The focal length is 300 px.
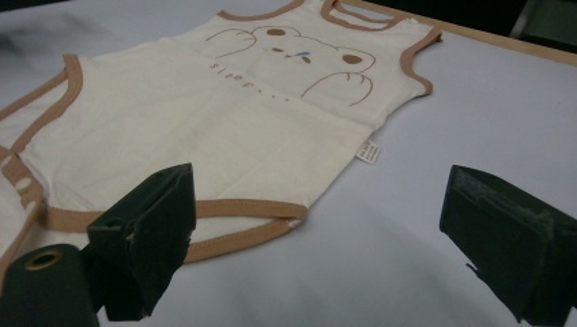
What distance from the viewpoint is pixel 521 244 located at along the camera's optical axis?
0.211ft

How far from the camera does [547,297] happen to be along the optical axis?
0.060 m

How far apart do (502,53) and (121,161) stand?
1.292 feet

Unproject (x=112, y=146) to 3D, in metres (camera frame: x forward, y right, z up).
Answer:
(0.212, -0.127, 0.012)

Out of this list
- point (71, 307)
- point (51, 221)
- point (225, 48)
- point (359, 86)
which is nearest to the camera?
point (71, 307)

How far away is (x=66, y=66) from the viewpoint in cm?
29.0

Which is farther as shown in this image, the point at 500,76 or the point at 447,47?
the point at 447,47

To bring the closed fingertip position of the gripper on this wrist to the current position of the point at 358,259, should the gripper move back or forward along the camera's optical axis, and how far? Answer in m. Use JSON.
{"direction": "forward", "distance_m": 0.038}

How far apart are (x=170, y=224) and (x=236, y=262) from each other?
0.268ft

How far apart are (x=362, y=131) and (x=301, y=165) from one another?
0.189ft

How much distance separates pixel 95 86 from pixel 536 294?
1.074 ft

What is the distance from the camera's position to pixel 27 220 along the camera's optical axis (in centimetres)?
16.0

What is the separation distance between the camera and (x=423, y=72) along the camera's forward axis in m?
0.292

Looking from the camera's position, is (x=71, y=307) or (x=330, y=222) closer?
(x=71, y=307)

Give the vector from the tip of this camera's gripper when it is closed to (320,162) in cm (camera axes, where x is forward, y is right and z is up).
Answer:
(8.7, 1.3, 0.7)

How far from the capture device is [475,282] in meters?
0.142

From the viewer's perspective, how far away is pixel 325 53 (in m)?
0.321

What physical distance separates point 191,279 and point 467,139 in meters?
0.209

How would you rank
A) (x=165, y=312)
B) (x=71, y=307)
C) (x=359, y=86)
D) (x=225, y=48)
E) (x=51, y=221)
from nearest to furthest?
1. (x=71, y=307)
2. (x=165, y=312)
3. (x=51, y=221)
4. (x=359, y=86)
5. (x=225, y=48)

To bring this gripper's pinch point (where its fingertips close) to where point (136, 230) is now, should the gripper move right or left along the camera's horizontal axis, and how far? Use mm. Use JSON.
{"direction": "left", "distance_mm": 41}

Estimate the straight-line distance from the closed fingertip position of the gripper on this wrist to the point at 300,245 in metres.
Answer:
0.058

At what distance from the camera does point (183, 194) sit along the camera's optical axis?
0.083 m

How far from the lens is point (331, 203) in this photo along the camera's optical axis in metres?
0.176

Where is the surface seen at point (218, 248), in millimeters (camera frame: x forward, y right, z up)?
(155, -36, -45)

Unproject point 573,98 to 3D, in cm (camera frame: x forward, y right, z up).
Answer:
(25.9, 25.1, 5.6)

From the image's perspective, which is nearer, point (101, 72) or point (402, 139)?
point (402, 139)

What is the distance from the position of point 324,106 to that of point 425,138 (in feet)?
0.269
